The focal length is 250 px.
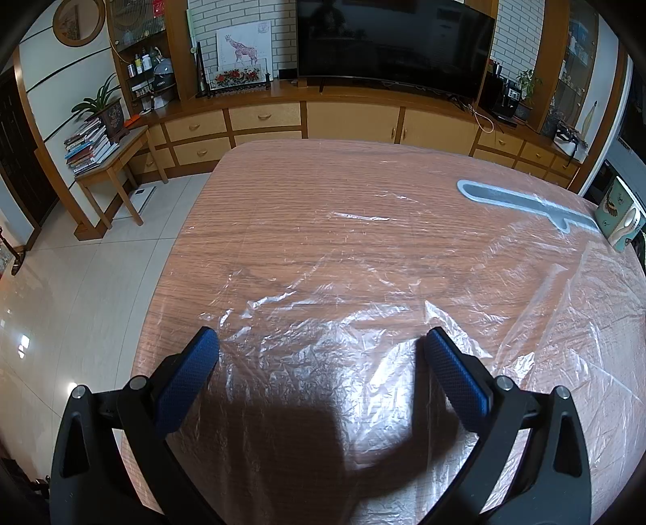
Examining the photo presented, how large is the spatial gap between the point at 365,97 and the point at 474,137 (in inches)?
31.70

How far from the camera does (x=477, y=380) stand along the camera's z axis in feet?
0.217

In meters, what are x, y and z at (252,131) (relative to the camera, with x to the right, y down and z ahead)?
(-0.429, -0.822, 1.342)

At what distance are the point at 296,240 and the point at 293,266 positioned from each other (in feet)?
0.063

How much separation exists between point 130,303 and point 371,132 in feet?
5.428

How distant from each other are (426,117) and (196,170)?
1.589 metres

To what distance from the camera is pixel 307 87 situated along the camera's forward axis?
126.6cm

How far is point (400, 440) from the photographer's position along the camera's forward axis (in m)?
0.086

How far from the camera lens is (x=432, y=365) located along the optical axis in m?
0.099

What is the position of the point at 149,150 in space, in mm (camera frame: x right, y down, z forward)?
(-1225, -807, 1315)

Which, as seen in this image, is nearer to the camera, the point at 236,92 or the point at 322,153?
the point at 322,153

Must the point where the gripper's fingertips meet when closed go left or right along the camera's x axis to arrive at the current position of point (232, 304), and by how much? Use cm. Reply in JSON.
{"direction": "left", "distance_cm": 4.7}

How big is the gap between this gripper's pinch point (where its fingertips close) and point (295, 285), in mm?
27

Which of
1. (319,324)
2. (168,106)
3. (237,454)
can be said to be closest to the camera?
(237,454)

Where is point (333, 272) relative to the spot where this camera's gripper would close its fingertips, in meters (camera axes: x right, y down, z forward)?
(0.007, -0.030, 0.006)

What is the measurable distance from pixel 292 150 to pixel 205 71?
1.792m

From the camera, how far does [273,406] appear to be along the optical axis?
0.315 ft

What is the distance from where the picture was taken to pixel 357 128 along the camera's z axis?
1.333 m

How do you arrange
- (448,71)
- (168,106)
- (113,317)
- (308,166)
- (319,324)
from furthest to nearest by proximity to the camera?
(168,106)
(448,71)
(113,317)
(308,166)
(319,324)

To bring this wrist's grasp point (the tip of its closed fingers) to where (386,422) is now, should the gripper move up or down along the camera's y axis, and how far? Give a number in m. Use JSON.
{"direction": "down", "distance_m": 0.036}

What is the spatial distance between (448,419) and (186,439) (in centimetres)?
12.5

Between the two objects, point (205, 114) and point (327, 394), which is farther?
point (205, 114)

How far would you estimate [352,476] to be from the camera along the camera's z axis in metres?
0.077

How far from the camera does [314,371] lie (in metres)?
0.106

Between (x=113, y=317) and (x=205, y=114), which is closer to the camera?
(x=113, y=317)

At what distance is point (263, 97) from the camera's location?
1.183 metres

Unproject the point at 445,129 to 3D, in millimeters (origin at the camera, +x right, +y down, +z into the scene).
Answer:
(799, -866, 1283)
